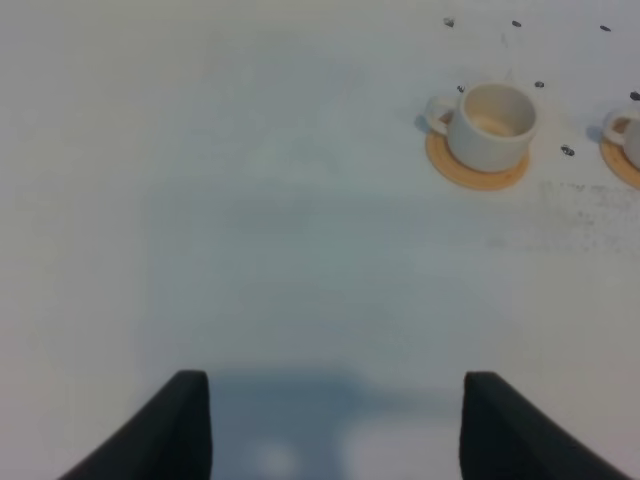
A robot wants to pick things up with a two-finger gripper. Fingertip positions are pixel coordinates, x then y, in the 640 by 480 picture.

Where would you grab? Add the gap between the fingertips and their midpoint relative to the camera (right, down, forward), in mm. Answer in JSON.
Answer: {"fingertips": [[420, 104], [538, 154]], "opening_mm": 89, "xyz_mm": [107, -81, 427]}

